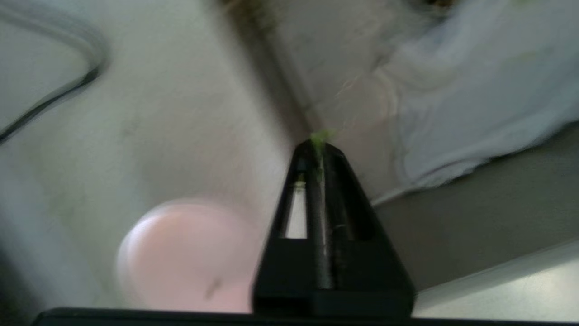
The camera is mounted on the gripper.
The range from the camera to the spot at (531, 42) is 0.391 m.
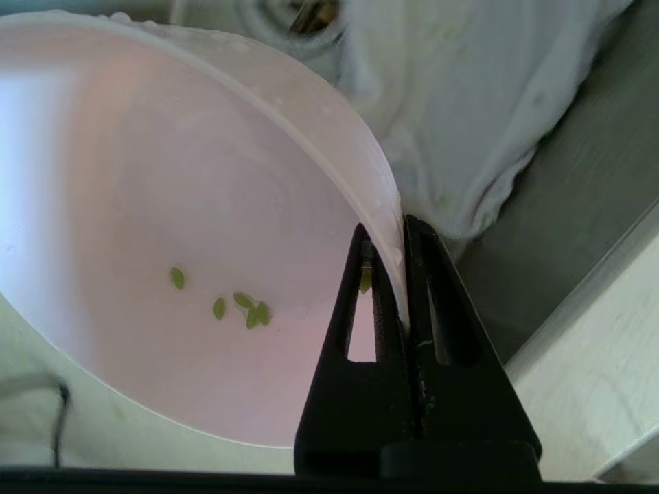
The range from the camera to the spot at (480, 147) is 0.419 m.
